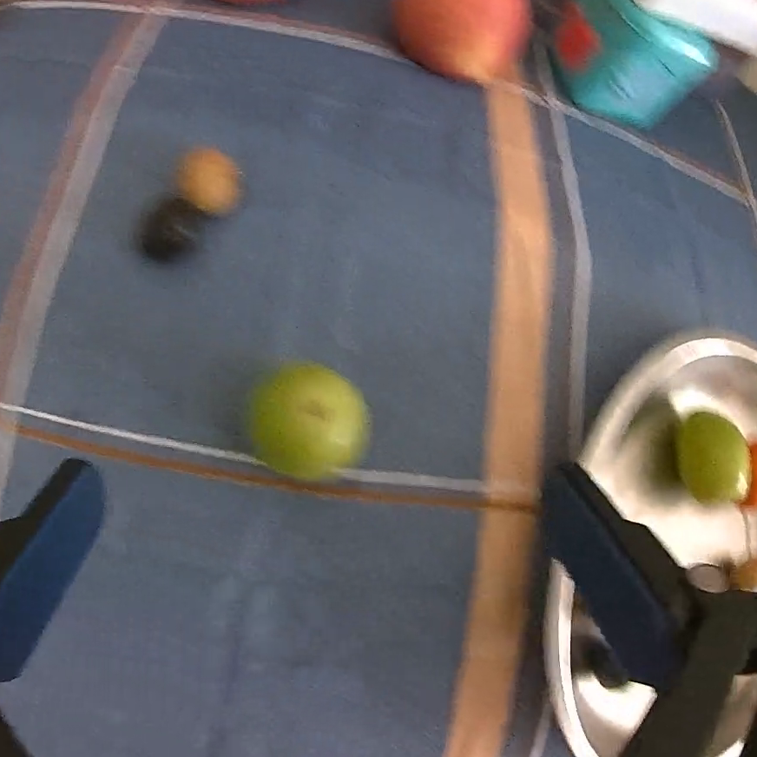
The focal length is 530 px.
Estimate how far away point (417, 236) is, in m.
0.233
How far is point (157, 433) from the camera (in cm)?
19.0
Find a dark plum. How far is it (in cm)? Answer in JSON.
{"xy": [172, 227], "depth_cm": 20.2}
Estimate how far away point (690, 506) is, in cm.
21.4
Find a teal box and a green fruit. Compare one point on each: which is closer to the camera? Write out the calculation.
Teal box: pixel (632, 61), depth ≈ 24.9 cm
Green fruit: pixel (308, 420), depth ≈ 15.6 cm
Comparison: 15.6 < 24.9
Closer to the camera: green fruit
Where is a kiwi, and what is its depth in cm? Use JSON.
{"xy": [207, 177], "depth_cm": 20.9}
